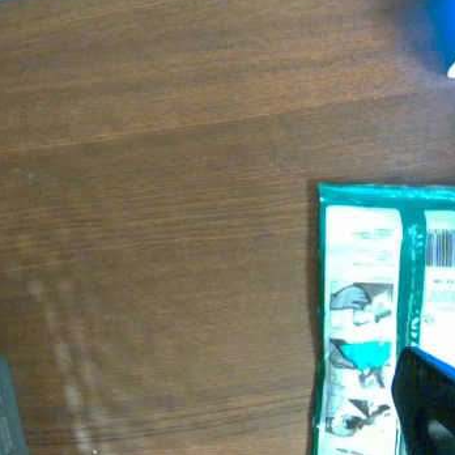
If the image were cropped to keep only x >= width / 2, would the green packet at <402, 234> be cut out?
no

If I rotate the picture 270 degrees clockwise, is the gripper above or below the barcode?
below

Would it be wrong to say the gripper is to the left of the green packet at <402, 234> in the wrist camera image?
no

